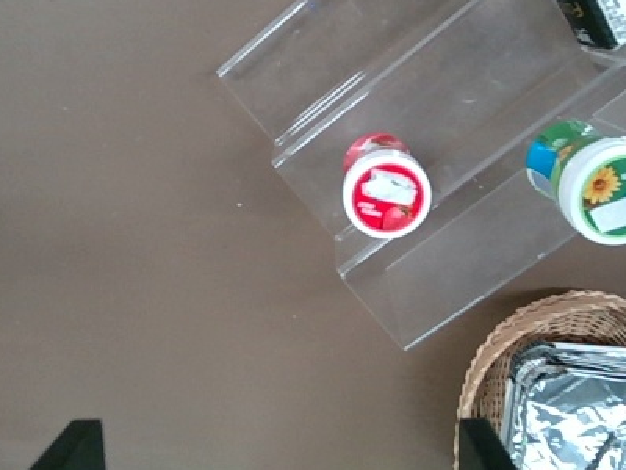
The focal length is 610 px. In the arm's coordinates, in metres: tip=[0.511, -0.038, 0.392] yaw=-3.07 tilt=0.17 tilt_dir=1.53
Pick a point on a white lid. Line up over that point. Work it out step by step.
White lid: at (385, 187)
Spot straight below the gripper: (320, 141)
Gap right in the picture ≈ 0.044 m
Gap up in the picture ≈ 0.002 m
Picture right, in the arm's axes = (cos(yaw), sin(yaw)) = (cos(-3.07), sin(-3.07)) = (-0.997, -0.072)
Picture up, in the arm's axes = (-sin(yaw), cos(yaw)) = (0.072, -0.997)
Move = gap right × picture right + gap up × picture up = 0.044 × (-0.997, -0.072) + 0.002 × (0.072, -0.997) = (-0.044, -0.005) m
New position = tip + move = (0.511, -0.038) + (-0.044, -0.005) = (0.467, -0.043) m
Distance to move = √((-0.044)² + (-0.005)²) = 0.044 m
Lined up before moving (within 0.02 m)? 0.044 ≥ 0.02, so no
